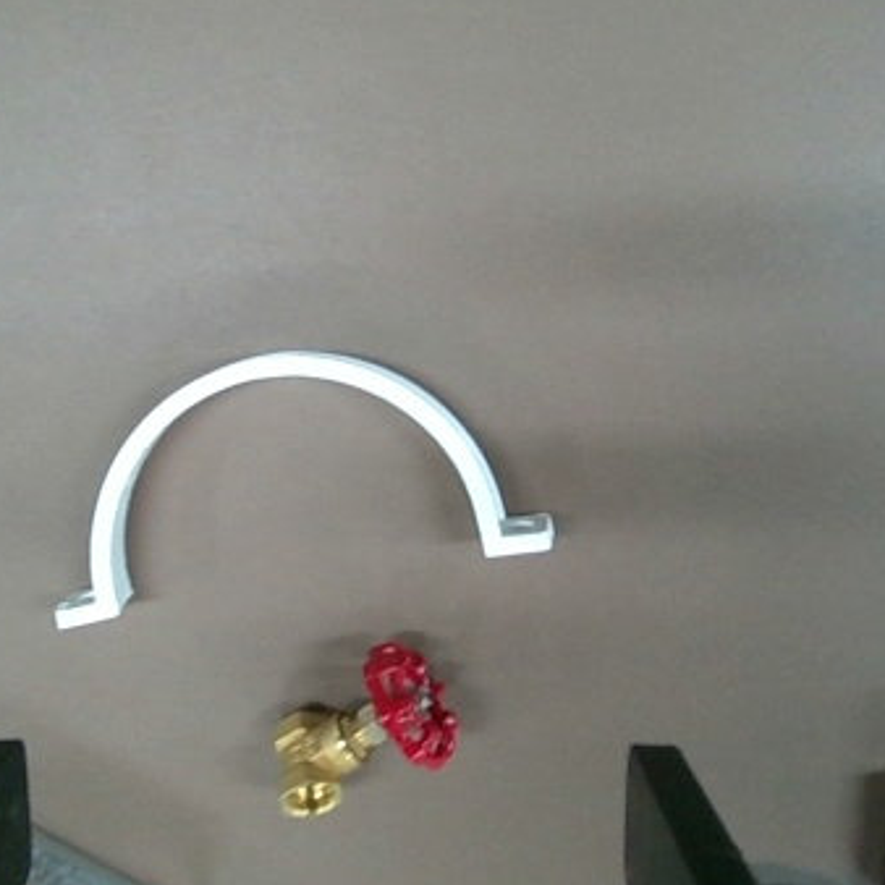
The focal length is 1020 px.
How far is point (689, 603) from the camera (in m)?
0.416
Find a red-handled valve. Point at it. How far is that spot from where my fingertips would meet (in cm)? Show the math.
Where the fingertips would meet: at (327, 800), depth ≈ 16.4 cm
Red-handled valve: at (420, 721), depth ≈ 38.2 cm
Forward = object depth - fingertip depth = 38.2 - 16.4 = 21.8 cm
Right of the fingertips ≈ 2.1 cm
Down from the fingertips ≈ 5.2 cm
Total distance = √(forward² + right² + down²) = √(21.8² + 2.1² + 5.2²) = 22.5 cm
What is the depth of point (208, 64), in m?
0.386
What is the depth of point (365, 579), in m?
0.420
